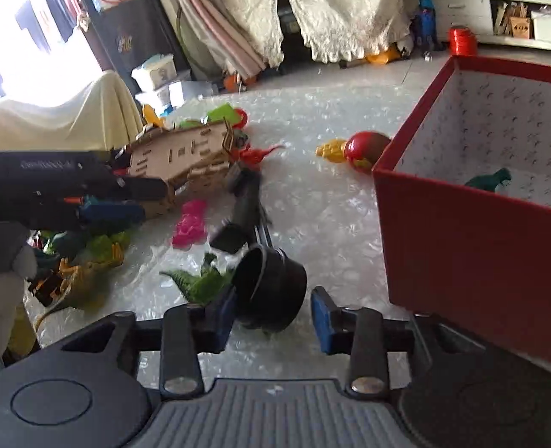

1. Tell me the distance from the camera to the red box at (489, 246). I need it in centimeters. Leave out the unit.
10.8
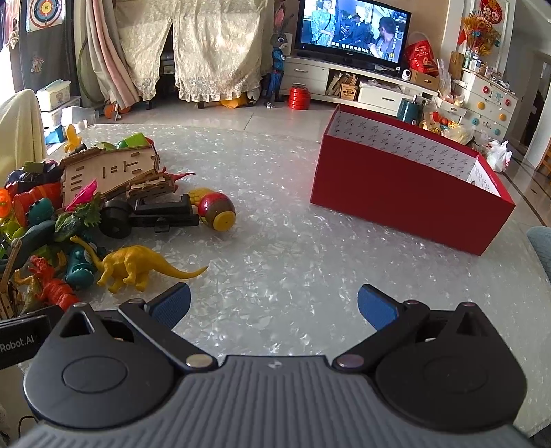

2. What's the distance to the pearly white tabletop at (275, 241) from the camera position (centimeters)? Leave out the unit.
31.2
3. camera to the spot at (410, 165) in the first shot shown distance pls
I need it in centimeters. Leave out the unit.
15.8
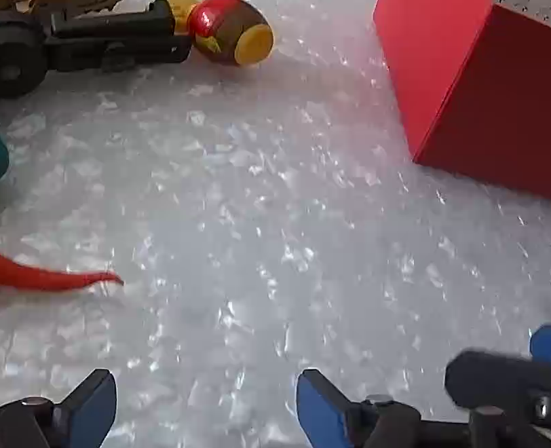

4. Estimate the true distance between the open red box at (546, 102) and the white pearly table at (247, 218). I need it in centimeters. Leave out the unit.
17.2
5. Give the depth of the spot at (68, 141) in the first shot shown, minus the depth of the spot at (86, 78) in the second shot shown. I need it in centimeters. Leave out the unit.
-56.1
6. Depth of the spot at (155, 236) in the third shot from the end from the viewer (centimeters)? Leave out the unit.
35.3
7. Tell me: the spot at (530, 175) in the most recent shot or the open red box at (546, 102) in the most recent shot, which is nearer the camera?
open red box at (546, 102) in the most recent shot
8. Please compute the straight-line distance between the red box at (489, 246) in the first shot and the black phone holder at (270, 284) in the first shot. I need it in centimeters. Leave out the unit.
9.4
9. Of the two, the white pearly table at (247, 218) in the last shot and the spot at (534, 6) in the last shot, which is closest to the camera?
white pearly table at (247, 218) in the last shot
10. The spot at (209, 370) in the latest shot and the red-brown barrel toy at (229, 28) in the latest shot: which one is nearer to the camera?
spot at (209, 370) in the latest shot
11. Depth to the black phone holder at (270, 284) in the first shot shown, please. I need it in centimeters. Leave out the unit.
13.7
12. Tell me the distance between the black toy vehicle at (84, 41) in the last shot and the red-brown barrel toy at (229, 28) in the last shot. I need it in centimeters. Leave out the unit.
8.2
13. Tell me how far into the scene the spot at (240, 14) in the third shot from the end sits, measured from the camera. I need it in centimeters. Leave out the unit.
181.9
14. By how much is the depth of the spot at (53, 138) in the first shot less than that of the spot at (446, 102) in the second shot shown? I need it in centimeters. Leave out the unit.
69.0
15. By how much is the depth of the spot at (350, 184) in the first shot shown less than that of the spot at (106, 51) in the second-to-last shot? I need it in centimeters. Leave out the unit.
104.0
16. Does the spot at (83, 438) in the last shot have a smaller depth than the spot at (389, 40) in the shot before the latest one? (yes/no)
Yes
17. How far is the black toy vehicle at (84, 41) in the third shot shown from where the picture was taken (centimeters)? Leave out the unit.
25.5
